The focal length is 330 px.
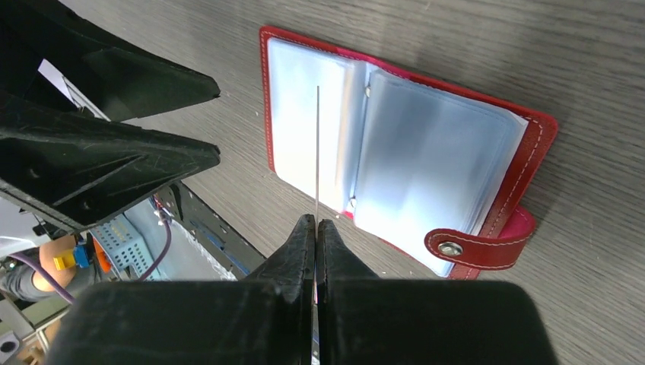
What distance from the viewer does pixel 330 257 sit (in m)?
0.09

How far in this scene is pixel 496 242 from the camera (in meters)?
0.13

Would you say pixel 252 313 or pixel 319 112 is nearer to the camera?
pixel 252 313

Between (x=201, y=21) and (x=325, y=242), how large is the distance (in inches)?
8.21

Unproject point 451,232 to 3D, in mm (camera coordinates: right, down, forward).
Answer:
(50, 19, 130)

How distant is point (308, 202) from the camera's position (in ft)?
0.82

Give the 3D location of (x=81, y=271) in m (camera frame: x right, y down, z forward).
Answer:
(-0.665, 0.238, 0.889)

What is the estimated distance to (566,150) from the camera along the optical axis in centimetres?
11.8

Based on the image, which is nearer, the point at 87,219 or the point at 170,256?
the point at 87,219

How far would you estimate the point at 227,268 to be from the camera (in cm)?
44.6

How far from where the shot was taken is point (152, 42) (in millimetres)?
304

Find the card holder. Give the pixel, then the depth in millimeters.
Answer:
(395, 136), 155 millimeters

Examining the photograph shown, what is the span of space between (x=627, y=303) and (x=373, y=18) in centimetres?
15.6

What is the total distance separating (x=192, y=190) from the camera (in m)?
0.42

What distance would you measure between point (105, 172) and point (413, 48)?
0.16 meters

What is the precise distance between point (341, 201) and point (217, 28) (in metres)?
0.15

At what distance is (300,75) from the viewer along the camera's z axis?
0.18m

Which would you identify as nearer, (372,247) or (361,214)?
(361,214)
